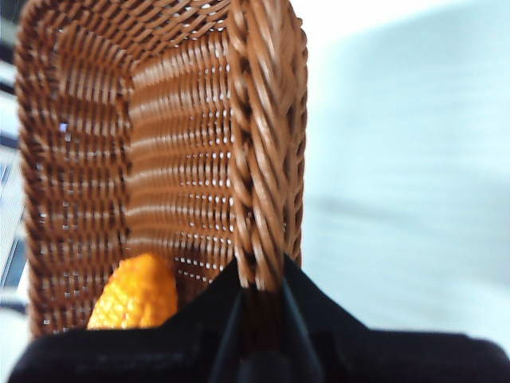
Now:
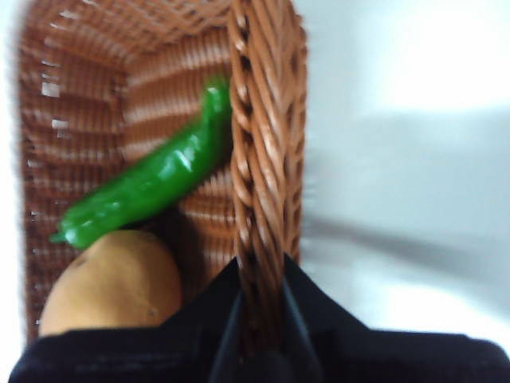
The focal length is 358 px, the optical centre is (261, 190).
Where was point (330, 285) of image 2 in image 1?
[362, 311]
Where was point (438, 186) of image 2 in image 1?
[438, 262]
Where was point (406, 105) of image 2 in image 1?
[427, 213]
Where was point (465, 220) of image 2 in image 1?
[449, 284]
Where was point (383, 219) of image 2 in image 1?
[403, 276]
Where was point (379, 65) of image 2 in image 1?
[416, 187]
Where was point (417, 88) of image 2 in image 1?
[434, 205]
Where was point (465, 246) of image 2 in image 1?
[447, 300]
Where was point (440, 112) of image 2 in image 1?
[445, 220]
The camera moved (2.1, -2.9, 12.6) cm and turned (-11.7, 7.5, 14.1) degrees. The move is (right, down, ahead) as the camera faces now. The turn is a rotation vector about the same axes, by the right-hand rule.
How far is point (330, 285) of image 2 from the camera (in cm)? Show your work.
Same point in image 1: (362, 311)
Lens distortion: small
Corrected for the turn = (362, 311) rotated by (11.7, -7.5, -14.1) degrees = (326, 212)
Parallax in y = 212 - 285 = -73 px
Pixels from centre = 212 - 190 = 22 px
Depth = (focal length × move down - pixels from centre × move ahead) / parallax = (358 × (-2.9) - 22 × 12.6) / (-73) = (-1038.2 - 277.2) / (-73) = -1315.4 / (-73) = 18.0 cm
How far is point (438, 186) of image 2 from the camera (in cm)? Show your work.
Same point in image 1: (438, 262)
Lens distortion: small
Corrected for the turn = (438, 262) rotated by (11.7, -7.5, -14.1) degrees = (385, 150)
Parallax in x = 385 - 438 = -53 px
Pixels from centre = 385 - 261 = 124 px
Depth = (focal length × move right - pixels from centre × move ahead) / parallax = (358 × 2.1 - 124 × 12.6) / (-53) = (751.8 - 1562.4) / (-53) = -810.6 / (-53) = 15.3 cm
